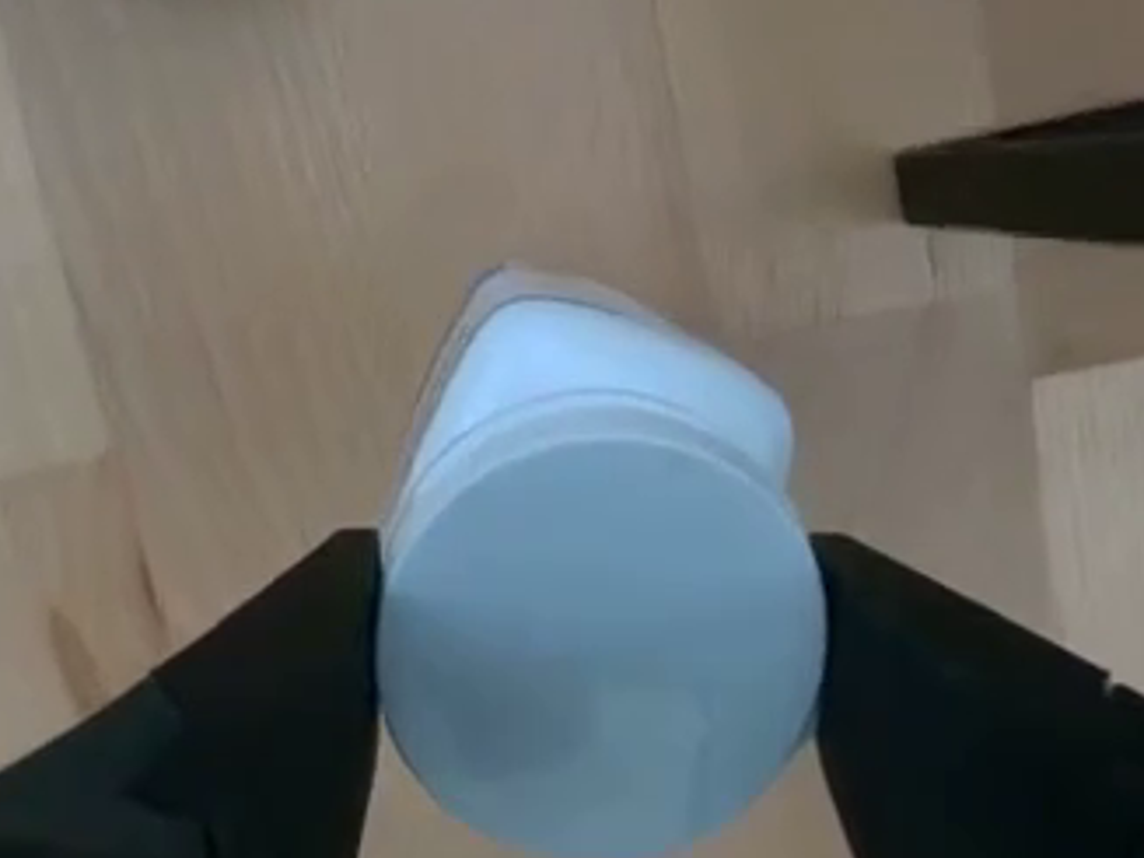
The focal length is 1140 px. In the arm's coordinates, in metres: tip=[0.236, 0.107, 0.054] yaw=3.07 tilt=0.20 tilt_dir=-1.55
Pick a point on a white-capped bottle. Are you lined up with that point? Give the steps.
White-capped bottle: pixel (603, 649)
Where the gripper would land: (605, 582)
Offset right in the picture ≈ -0.002 m
Offset up in the picture ≈ 0.000 m
Picture right, in the arm's axes = (cos(yaw), sin(yaw)) = (cos(3.07), sin(3.07)) = (-0.997, 0.072)
Picture up, in the arm's axes = (-sin(yaw), cos(yaw)) = (-0.072, -0.997)
Move = offset right × picture right + offset up × picture up = -0.002 × (-0.997, 0.072) + 0.000 × (-0.072, -0.997) = (0.002, 0.000) m
Target = tip + move = (0.236, 0.107) + (0.002, 0.000) = (0.238, 0.107) m
Length of the move = √(0.002² + 0.000²) = 0.002 m
Lined up (within 0.02 m)? 0.002 < 0.02, so yes
